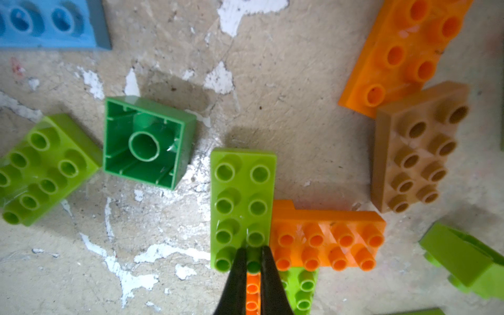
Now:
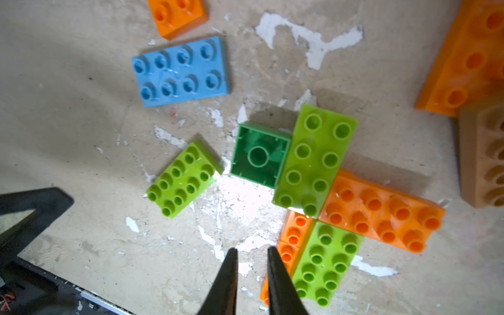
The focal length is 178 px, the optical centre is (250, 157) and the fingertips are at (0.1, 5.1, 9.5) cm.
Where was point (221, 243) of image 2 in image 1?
[114, 253]
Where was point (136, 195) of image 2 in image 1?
out of view
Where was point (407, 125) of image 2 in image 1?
[329, 122]
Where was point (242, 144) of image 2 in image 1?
[121, 128]
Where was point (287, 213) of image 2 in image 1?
[199, 216]
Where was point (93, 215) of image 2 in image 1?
out of view
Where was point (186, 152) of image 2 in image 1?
[35, 131]
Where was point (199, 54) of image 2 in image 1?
out of view
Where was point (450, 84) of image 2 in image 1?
[371, 80]
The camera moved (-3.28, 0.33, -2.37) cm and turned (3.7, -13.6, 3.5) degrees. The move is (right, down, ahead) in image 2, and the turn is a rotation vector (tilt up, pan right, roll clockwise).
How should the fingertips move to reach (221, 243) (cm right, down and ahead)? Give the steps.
In image 1: (114, 253)
Lens distortion: small
Corrected for the turn = (114, 253) rotated by (-3.7, 13.6, -3.5) degrees = (174, 261)
Parallax in x = 174 − 221 = -47 px
Pixels from centre = 174 − 250 = -76 px
Depth = (focal length × move right − pixels from centre × move ahead) / parallax = (178 × (-3.28) − (-76) × (-2.37)) / (-47) = (-583.84 − 180.12) / (-47) = -763.96 / (-47) = 16.3 cm
Right of the camera ≈ -2.7 cm
Down from the camera ≈ 7.4 cm
Offset = (right, down, depth) − fingertips = (-2.7, 7.4, 16.3) − (0.1, 5.1, 9.5) = (-2.8, 2.3, 6.8) cm
Would the fingertips close on that exact spot? no
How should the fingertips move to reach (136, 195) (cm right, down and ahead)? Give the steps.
In image 1: out of view, so can't triangulate
Depth by eye ≈ 16.5 cm
Right of the camera ≈ -10.7 cm
Down from the camera ≈ 3.4 cm
Offset = (right, down, depth) − fingertips = (-10.7, 3.4, 16.5) − (0.1, 5.1, 9.5) = (-10.8, -1.7, 7.0) cm
Would the fingertips close on that exact spot? no
